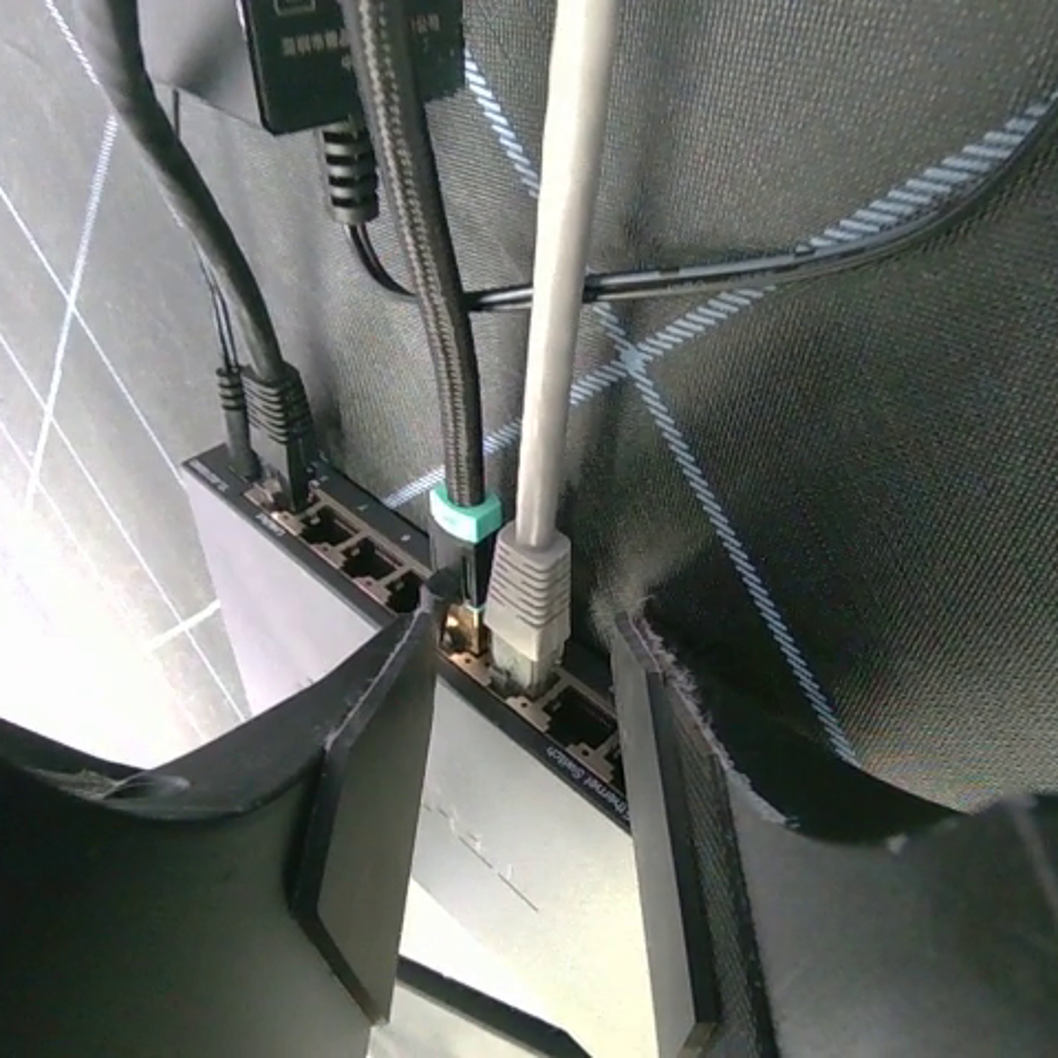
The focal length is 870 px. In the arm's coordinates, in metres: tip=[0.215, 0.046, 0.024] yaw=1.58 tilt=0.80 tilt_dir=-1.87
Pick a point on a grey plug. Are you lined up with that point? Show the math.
Grey plug: at (532, 591)
Where the gripper would land if it went straight down: (522, 632)
Error right in the image ≈ 0.004 m
Error up in the image ≈ 0.012 m
Image right, in the arm's axes = (cos(yaw), sin(yaw)) = (cos(1.58), sin(1.58)) = (-0.009, 1.000)
Image up, in the arm's axes = (-sin(yaw), cos(yaw)) = (-1.000, -0.009)
Move = error right × image right + error up × image up = 0.004 × (-0.009, 1.000) + 0.012 × (-1.000, -0.009) = (-0.012, 0.004) m
New position = tip + move = (0.215, 0.046) + (-0.012, 0.004) = (0.203, 0.050) m
Distance to move = √((-0.012)² + 0.004²) = 0.013 m
Lined up (within 0.02 m)? 0.013 < 0.02, so yes
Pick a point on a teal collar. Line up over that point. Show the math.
Teal collar: at (466, 514)
Where the gripper would land if it went straight down: (522, 632)
Error right in the image ≈ -0.010 m
Error up in the image ≈ 0.021 m
Image right, in the arm's axes = (cos(yaw), sin(yaw)) = (cos(1.58), sin(1.58)) = (-0.009, 1.000)
Image up, in the arm's axes = (-sin(yaw), cos(yaw)) = (-1.000, -0.009)
Move = error right × image right + error up × image up = -0.010 × (-0.009, 1.000) + 0.021 × (-1.000, -0.009) = (-0.021, -0.010) m
New position = tip + move = (0.215, 0.046) + (-0.021, -0.010) = (0.194, 0.036) m
Distance to move = √((-0.021)² + (-0.010)²) = 0.023 m
Already lined up (within 0.02 m)? 0.023 ≥ 0.02, so no
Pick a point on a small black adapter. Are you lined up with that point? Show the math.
Small black adapter: at (305, 60)
Where the gripper would land if it went straight down: (522, 632)
Error right in the image ≈ -0.022 m
Error up in the image ≈ 0.087 m
Image right, in the arm's axes = (cos(yaw), sin(yaw)) = (cos(1.58), sin(1.58)) = (-0.009, 1.000)
Image up, in the arm's axes = (-sin(yaw), cos(yaw)) = (-1.000, -0.009)
Move = error right × image right + error up × image up = -0.022 × (-0.009, 1.000) + 0.087 × (-1.000, -0.009) = (-0.087, -0.023) m
New position = tip + move = (0.215, 0.046) + (-0.087, -0.023) = (0.128, 0.023) m
Distance to move = √((-0.087)² + (-0.023)²) = 0.090 m
Lined up (within 0.02 m)? 0.090 ≥ 0.02, so no
